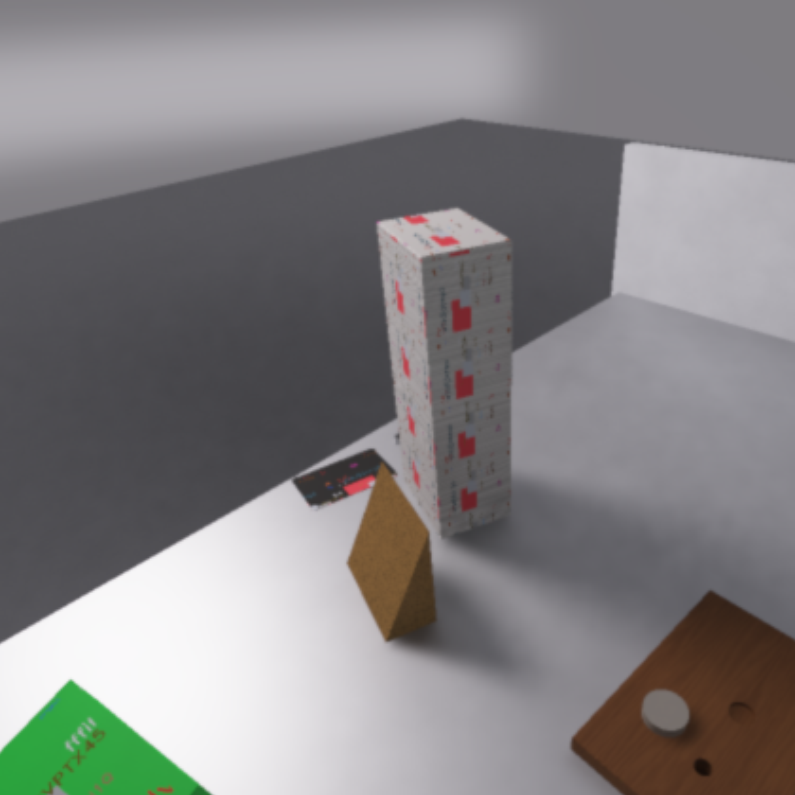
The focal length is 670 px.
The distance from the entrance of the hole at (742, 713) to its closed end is 0.3 cm.
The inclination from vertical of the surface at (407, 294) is 0°.
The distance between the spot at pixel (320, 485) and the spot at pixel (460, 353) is 22.5 cm.
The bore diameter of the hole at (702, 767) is 1.0 cm.
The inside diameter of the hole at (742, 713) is 1.5 cm.
